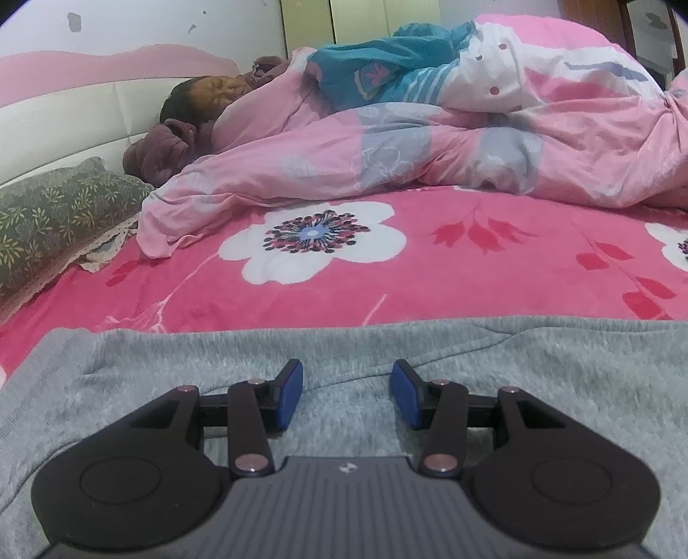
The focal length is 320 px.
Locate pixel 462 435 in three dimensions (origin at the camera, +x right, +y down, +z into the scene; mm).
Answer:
(28, 34, 69)

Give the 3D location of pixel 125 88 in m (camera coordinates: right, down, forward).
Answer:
(-0.660, -0.615, 0.638)

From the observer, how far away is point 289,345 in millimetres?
161

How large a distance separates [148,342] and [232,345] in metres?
0.050

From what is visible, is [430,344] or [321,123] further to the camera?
[321,123]

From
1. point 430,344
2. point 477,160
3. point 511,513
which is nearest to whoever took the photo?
point 511,513

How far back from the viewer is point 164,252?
1.231 ft

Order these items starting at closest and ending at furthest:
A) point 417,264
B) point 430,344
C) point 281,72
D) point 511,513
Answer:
1. point 511,513
2. point 430,344
3. point 417,264
4. point 281,72

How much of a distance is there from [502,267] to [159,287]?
1.160ft

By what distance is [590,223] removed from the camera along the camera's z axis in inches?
13.97

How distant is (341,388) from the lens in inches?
5.66

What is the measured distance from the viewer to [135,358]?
5.68 inches

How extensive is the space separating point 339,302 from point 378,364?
0.321 feet

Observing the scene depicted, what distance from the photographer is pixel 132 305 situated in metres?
0.275

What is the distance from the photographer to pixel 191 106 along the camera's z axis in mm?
660

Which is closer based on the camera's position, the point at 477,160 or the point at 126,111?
the point at 477,160

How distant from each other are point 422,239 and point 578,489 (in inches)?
12.68

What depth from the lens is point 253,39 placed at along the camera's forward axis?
134.2 cm

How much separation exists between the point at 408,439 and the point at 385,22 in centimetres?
222.0

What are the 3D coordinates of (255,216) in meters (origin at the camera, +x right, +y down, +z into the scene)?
(-0.138, -0.118, 0.467)

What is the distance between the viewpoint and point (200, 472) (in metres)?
0.054

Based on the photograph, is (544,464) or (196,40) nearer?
(544,464)

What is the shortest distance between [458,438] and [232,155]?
51.4 cm
